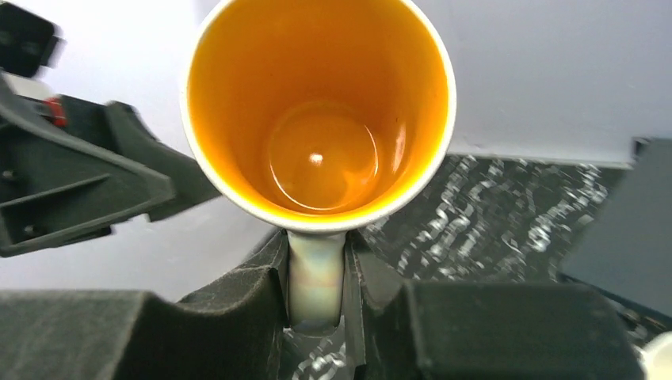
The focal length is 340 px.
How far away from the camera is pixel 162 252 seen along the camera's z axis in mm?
711

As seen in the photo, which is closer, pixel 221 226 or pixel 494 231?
pixel 494 231

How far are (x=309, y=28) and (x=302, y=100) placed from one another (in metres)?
0.04

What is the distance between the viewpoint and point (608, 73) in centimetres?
50.7

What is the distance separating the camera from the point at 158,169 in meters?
0.27

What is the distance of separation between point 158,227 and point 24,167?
1.859 feet

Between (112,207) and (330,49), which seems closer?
(330,49)

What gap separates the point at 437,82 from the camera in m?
0.11

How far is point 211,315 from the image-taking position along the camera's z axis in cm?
4.8

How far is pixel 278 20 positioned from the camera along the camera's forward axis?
0.384 feet

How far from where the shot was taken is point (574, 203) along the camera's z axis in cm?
54.7

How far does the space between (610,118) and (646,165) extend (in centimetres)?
10.0

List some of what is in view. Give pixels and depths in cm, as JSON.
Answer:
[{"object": "handle", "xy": [315, 261], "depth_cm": 12.2}, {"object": "mug", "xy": [317, 111], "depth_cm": 16.2}]

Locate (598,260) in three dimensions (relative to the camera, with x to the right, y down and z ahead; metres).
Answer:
(0.327, 0.083, 0.424)

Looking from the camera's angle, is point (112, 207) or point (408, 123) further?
point (112, 207)

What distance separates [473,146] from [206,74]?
2.389 feet

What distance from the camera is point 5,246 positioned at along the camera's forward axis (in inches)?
6.51

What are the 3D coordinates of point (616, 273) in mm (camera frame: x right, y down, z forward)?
(333, 95, 404)
